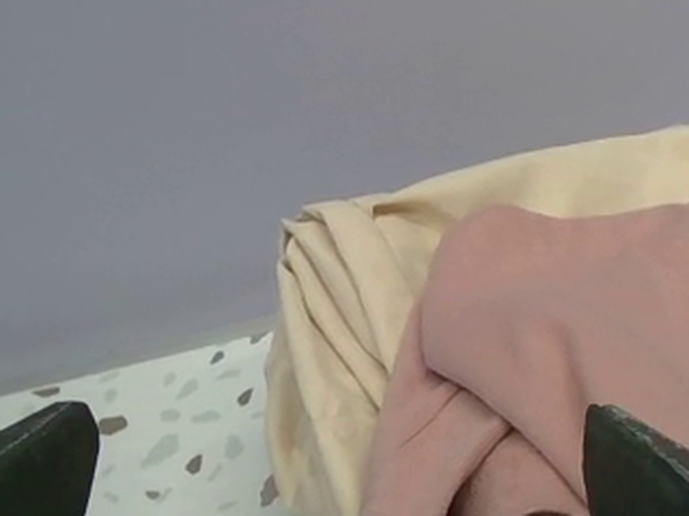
Checking: how far is the surface at 405,149 from my camera right now? Report lengths in m.
0.490
Give me the difference in range between the surface at 190,1 and the surface at 519,287, the first being farther. Report lengths in m.
0.174
Compare the surface at 104,16 with the surface at 545,198: which one is closer to the camera?
surface at 545,198
what depth is the surface at 197,282 at
Report lengths in m.
0.526
what depth is the surface at 336,252 at
Report lengths in m.
0.316
What's the distance between the surface at 405,149 and the surface at 190,1? Report lengths in m.
0.145
